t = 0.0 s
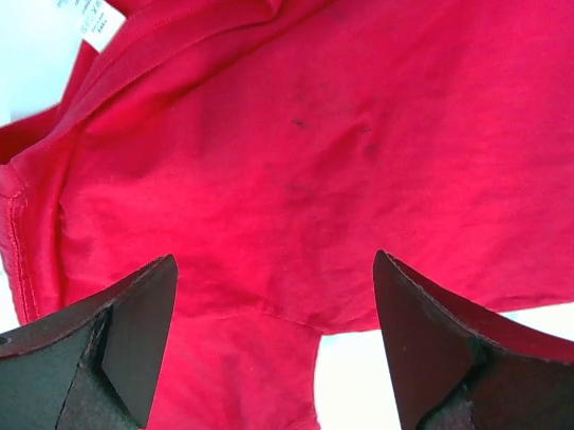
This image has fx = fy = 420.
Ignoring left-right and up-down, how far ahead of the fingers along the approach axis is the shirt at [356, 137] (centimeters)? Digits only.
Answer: 11.3
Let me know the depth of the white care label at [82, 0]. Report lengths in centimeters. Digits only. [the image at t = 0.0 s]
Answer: 21.7
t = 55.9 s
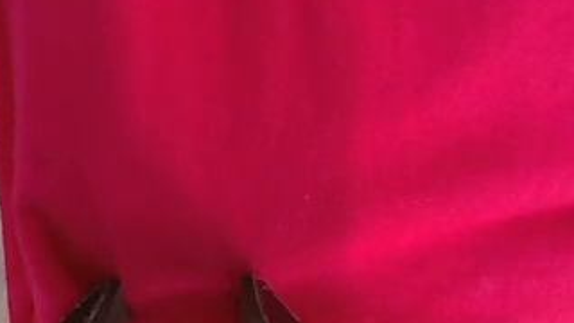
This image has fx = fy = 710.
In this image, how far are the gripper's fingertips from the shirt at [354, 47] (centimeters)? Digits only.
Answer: 6.3
